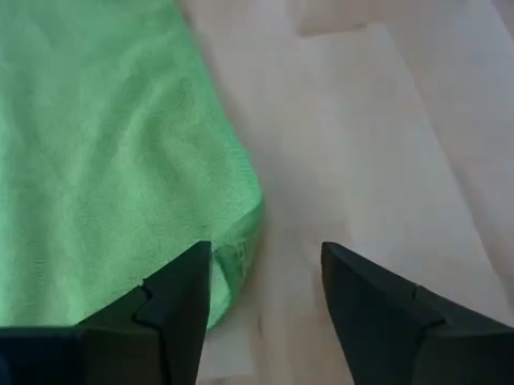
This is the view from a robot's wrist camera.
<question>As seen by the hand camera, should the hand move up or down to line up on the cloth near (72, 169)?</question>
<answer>The gripper should go up.</answer>
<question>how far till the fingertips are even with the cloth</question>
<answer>Still 5.7 cm.</answer>
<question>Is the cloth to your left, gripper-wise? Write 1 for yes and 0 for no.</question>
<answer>1</answer>
